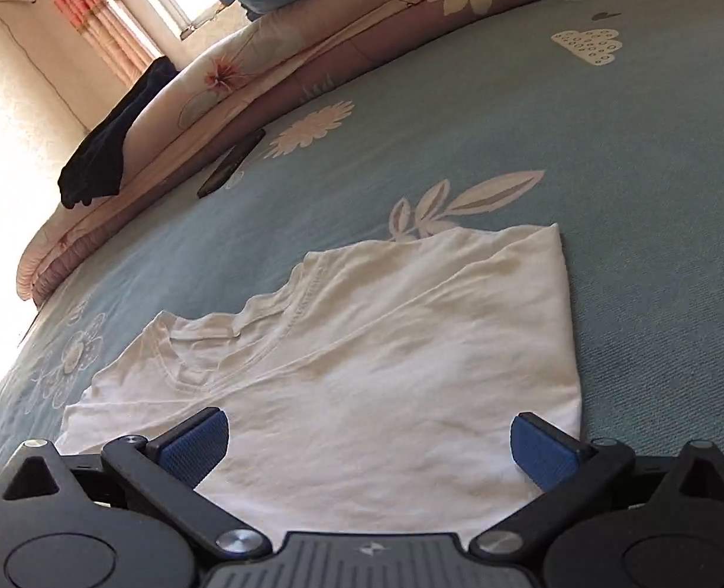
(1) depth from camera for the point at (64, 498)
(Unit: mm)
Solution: 56
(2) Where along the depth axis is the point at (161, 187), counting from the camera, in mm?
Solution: 881
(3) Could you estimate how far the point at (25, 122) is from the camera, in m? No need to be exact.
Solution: 1.71
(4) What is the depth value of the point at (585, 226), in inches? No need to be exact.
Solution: 8
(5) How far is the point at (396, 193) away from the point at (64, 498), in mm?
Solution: 313
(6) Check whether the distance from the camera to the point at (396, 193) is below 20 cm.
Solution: No
